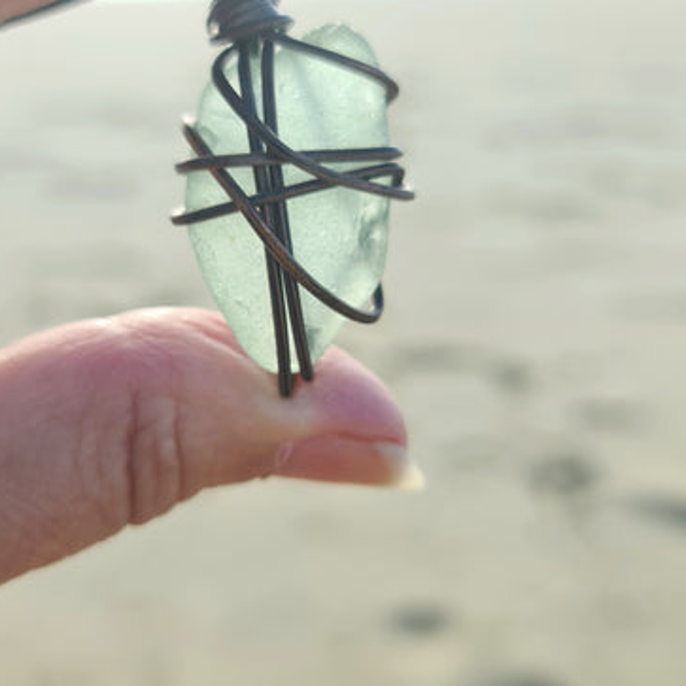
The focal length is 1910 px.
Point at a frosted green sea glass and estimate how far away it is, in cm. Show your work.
Location: (314, 218)
Opposite edges: (269, 369), (329, 25)
Span in the image = sqrt((329 - 269)^2 + (369 - 25)^2) = 349 px
Physical span ≈ 3.3 cm
Distance = focal length * physical span / span in the image = 1910 * 3.3 / 349 = 18.1 cm
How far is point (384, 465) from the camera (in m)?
0.20
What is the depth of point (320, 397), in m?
0.19
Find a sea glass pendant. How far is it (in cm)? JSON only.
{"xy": [290, 172], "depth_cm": 17.7}
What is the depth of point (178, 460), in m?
0.19
